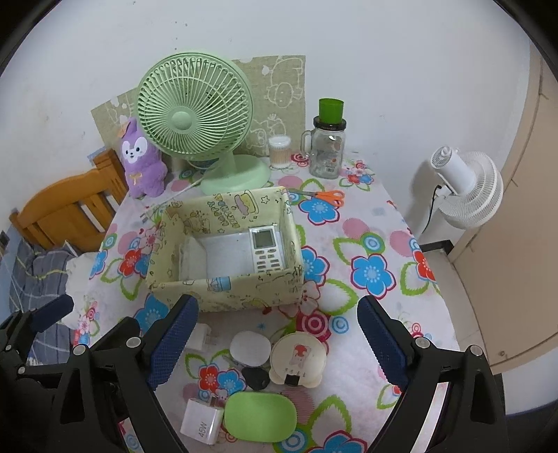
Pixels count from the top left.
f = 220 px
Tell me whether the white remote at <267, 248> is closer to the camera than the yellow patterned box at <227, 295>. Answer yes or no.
no

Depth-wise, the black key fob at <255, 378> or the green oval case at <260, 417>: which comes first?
the green oval case

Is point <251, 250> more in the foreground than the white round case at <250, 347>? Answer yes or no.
no

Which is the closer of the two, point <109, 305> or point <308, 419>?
point <308, 419>

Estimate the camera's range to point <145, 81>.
225 mm

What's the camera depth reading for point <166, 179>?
551 mm

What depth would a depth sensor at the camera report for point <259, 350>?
254 mm

